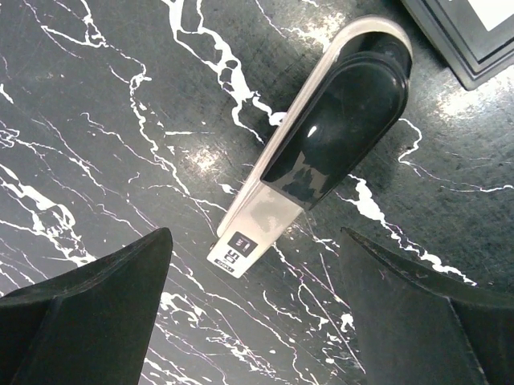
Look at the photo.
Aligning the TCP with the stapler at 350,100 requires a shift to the right.
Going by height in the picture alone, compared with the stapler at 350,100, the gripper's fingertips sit lower.
